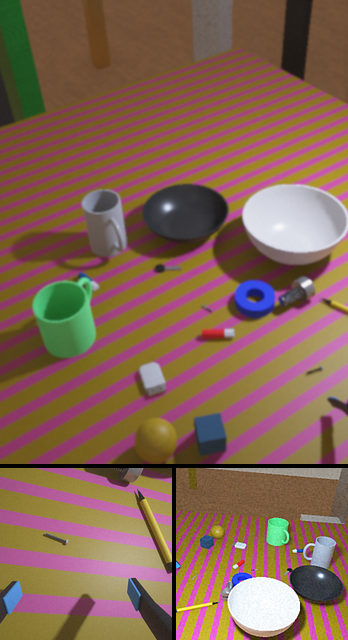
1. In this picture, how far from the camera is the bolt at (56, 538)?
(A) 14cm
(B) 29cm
(A) 14cm
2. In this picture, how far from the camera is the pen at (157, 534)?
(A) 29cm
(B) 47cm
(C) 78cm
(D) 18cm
(D) 18cm
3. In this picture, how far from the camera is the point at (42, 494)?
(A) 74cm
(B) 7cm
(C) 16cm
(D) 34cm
(C) 16cm
